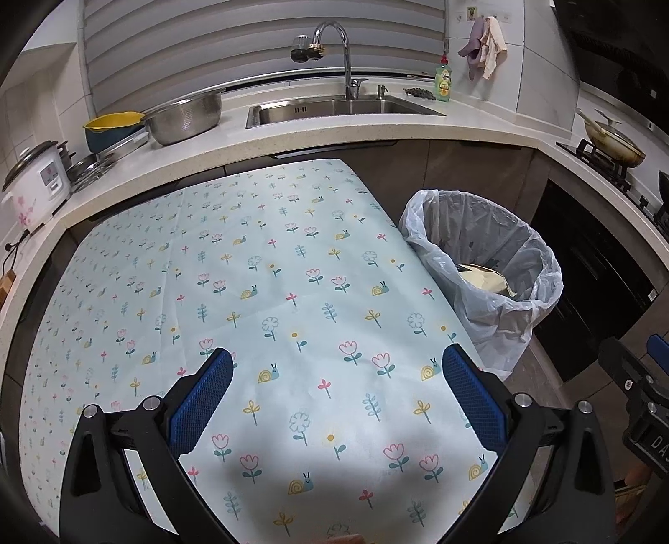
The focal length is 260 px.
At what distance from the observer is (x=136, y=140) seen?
0.624m

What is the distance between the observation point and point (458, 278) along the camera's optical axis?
235 millimetres

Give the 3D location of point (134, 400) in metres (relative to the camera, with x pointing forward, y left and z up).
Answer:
(0.173, 0.199, -0.128)

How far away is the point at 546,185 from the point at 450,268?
84.9 centimetres

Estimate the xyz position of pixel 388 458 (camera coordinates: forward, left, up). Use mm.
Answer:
(149, -39, -136)

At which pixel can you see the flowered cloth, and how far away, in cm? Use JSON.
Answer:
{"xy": [251, 293], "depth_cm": 26.5}

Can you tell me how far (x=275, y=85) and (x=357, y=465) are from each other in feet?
3.800

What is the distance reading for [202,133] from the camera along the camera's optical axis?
0.584 metres

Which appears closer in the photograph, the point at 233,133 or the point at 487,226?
the point at 487,226

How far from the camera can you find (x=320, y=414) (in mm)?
177

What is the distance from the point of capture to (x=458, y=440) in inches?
5.95

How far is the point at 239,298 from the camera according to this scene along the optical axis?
0.857 ft

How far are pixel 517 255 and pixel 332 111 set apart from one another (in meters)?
0.854

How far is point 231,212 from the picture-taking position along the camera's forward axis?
0.384 meters

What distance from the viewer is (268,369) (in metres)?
0.205

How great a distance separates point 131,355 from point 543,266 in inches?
22.24

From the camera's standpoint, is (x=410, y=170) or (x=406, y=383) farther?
(x=410, y=170)

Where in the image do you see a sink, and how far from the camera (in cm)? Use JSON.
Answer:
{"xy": [335, 109], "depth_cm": 87.0}

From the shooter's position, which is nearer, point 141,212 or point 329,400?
point 329,400

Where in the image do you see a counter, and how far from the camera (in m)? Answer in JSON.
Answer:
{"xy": [293, 134], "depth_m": 0.475}
